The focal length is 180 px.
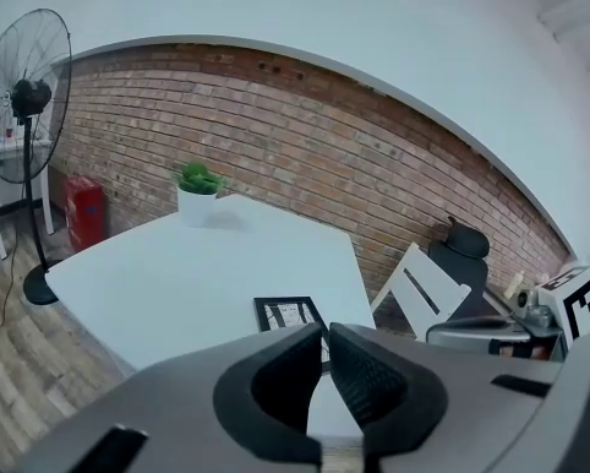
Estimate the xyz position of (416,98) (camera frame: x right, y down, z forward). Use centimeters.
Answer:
(46.6, -55.3, 52.9)

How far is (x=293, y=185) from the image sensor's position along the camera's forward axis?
845 mm

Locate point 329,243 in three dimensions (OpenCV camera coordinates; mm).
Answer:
(130, 26, 685)

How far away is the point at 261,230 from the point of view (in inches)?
23.79

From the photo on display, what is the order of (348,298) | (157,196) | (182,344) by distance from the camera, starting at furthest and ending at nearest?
(157,196), (348,298), (182,344)

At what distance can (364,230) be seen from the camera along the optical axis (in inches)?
34.70

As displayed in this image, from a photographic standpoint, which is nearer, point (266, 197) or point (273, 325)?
point (273, 325)

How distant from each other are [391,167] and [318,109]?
16.71 inches

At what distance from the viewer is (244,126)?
0.78 metres

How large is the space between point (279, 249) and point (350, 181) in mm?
500

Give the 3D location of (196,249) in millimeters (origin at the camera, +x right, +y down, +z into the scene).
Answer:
(-228, 30, 412)

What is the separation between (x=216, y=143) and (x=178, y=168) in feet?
0.84

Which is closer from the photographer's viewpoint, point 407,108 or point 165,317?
point 165,317

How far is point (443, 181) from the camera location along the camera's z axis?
0.74 m

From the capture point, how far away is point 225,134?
796 mm

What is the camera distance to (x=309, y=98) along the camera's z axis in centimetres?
70.0

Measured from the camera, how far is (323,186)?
83.0 cm

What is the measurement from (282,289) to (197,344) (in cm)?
19.2

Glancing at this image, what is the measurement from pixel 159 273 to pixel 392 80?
93.6cm

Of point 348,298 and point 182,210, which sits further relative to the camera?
point 182,210

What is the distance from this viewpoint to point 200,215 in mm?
474

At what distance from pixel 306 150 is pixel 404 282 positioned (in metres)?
0.72

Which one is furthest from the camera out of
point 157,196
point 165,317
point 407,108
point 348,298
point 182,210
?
point 157,196
